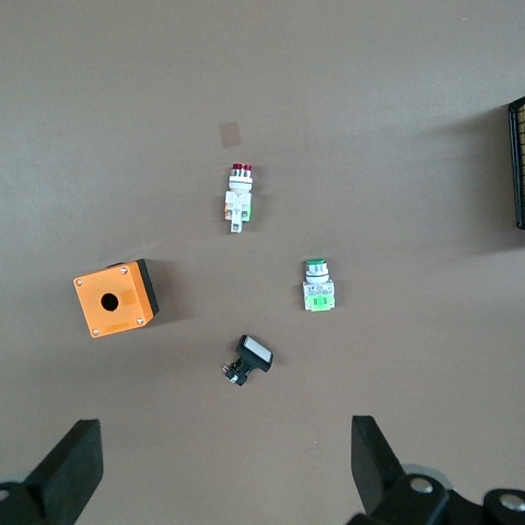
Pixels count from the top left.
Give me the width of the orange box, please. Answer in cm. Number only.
8.8
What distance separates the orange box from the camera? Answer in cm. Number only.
50.4
